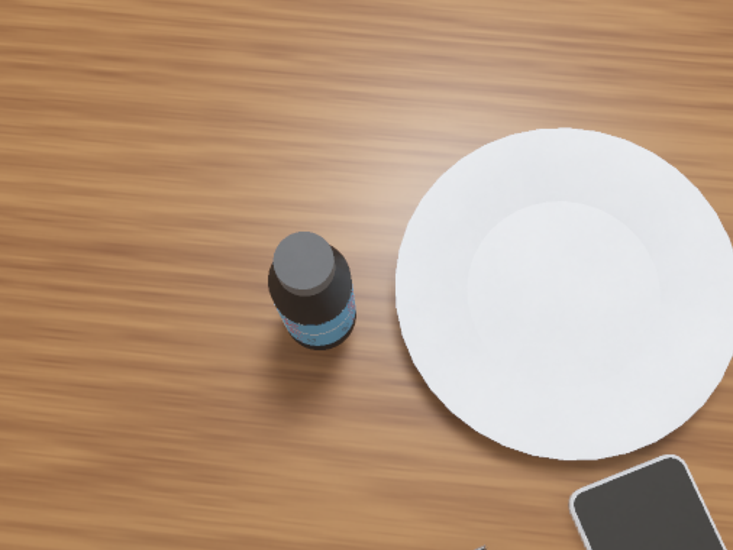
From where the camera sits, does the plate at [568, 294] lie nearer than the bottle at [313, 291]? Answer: No.
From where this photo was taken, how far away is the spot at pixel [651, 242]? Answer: Somewhere near 0.563 meters.
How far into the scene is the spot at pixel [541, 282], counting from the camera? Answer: The spot at pixel [541, 282] sits about 0.559 meters away.
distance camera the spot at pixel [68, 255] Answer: Its depth is about 0.575 meters.
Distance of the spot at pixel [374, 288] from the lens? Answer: The spot at pixel [374, 288] sits about 0.565 meters away.
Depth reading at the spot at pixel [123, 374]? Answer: 0.553 meters or so.
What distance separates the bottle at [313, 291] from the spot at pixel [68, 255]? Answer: The distance is about 0.204 meters.
